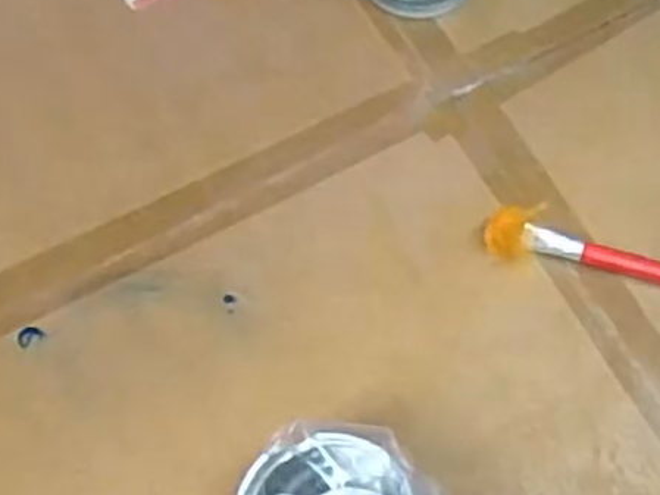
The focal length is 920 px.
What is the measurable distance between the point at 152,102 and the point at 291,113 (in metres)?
0.111

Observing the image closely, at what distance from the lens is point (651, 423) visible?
0.557 metres

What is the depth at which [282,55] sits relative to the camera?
73.9cm

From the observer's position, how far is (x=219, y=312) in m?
0.644

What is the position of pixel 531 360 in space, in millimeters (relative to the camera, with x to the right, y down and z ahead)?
(134, 74, 590)

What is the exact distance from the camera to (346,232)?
0.653 metres

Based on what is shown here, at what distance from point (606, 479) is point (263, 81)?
38.9 centimetres

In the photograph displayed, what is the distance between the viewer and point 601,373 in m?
0.577

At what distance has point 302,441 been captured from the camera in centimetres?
50.9

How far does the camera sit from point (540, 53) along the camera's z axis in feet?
2.298

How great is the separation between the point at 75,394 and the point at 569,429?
320 millimetres

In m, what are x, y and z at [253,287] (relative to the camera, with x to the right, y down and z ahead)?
(-0.046, 0.029, 0.648)

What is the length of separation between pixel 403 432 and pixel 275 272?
0.144 metres

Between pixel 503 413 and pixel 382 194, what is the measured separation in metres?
0.179

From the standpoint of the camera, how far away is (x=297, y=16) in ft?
2.459

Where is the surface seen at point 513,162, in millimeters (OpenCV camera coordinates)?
(133, -60, 655)

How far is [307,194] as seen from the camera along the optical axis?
67.3 centimetres

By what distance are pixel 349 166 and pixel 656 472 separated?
30.2cm
